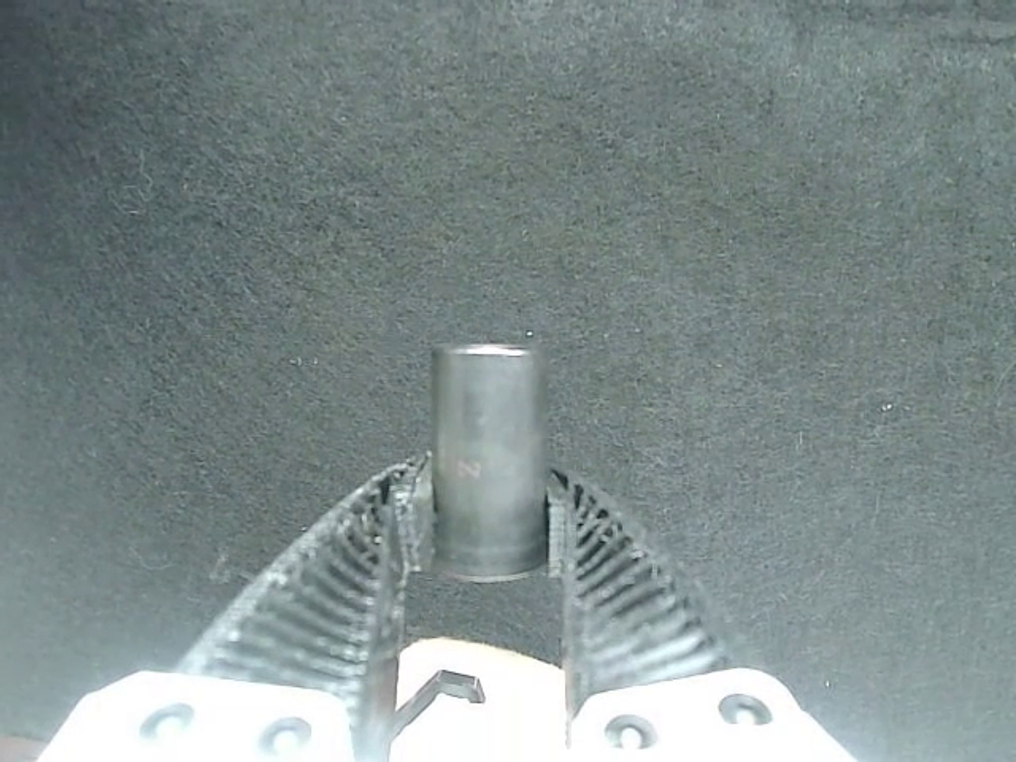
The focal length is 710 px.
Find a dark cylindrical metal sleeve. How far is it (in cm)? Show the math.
Location: (488, 389)
Edges: (489, 345), (491, 580)
Apparent size = √((491 − 489)² + (580 − 345)²) = 235 px
Actual size ≈ 3.8 cm
Depth = focal length × actual size / apparent size = 710 × 3.8 / 235 = 11.5 cm
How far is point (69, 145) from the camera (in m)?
0.204
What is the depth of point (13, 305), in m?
0.211
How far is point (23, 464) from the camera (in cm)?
21.8
